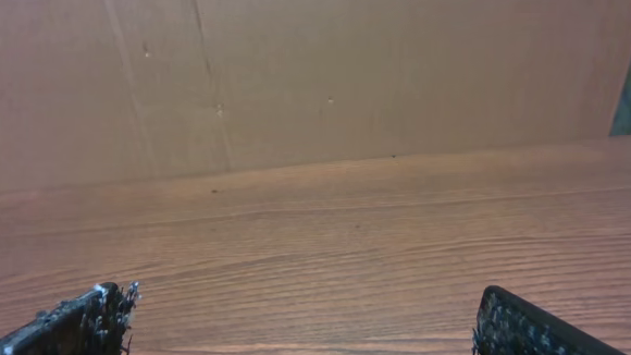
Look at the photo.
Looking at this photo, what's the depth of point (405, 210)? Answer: That's 46.7cm.
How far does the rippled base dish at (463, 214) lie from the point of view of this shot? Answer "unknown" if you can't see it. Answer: unknown
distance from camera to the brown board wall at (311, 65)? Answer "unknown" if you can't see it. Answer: About 57.0cm.
